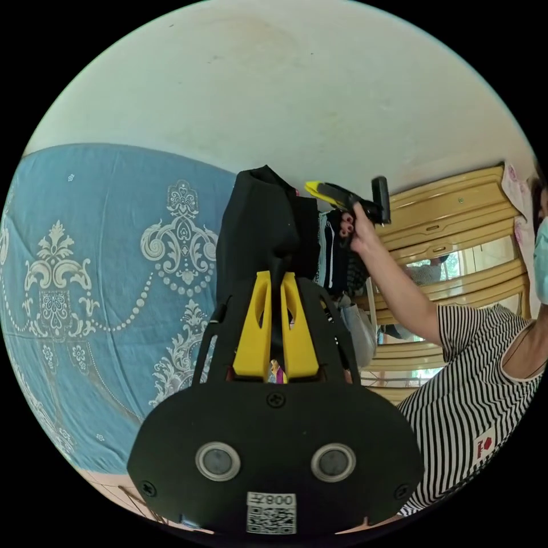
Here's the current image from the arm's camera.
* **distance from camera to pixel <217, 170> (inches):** 20
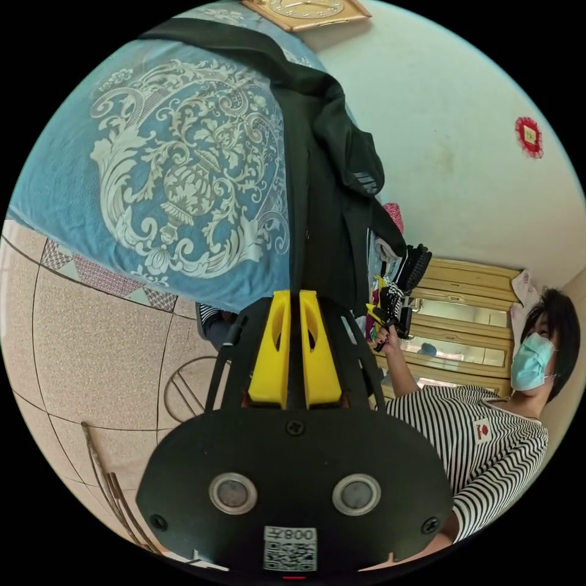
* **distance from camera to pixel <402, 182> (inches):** 36
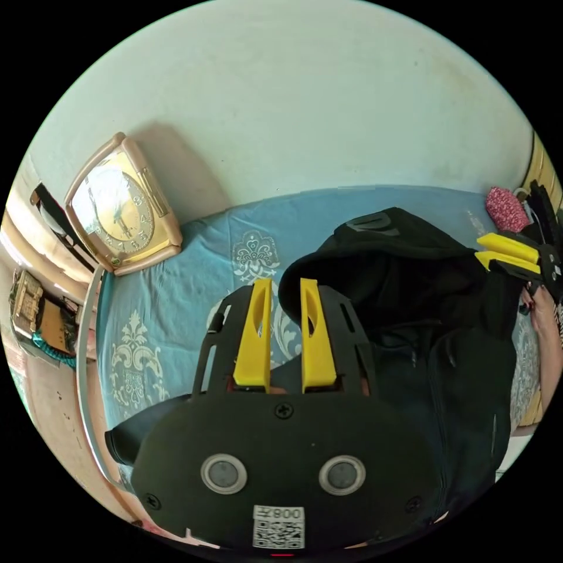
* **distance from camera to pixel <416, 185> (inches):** 16
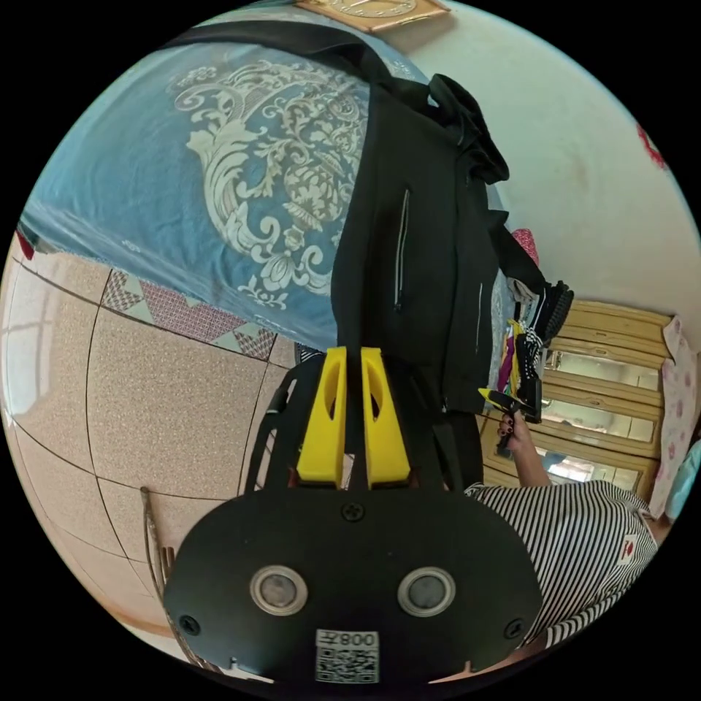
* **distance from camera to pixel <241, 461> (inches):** 32
